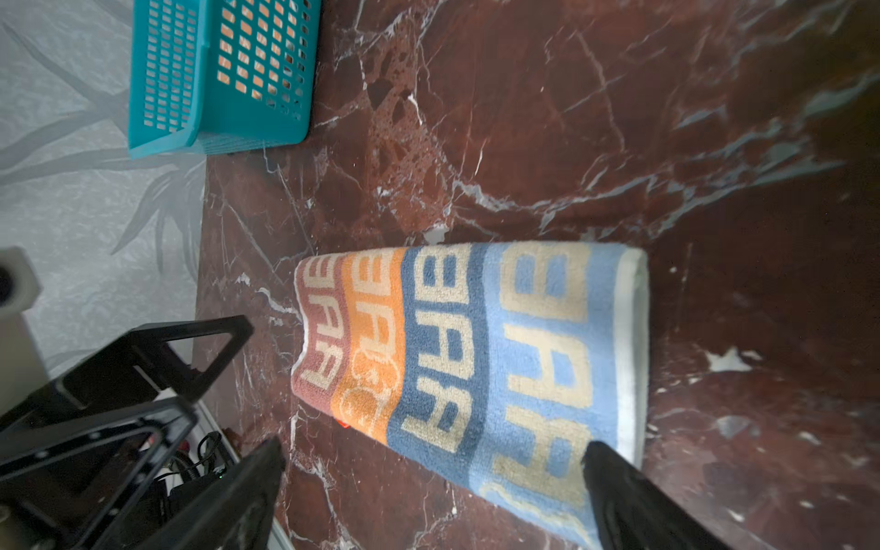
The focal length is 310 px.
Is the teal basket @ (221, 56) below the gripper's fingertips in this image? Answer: no
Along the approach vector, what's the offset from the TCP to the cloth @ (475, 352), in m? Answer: 0.074 m
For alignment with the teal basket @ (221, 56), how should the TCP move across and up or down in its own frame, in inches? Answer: left by 6.1 in, up by 4.8 in
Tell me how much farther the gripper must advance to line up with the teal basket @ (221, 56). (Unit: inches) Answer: 8.7 in
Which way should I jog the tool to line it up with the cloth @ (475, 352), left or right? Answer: right
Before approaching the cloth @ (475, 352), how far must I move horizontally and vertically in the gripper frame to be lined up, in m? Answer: right by 0.027 m, down by 0.025 m
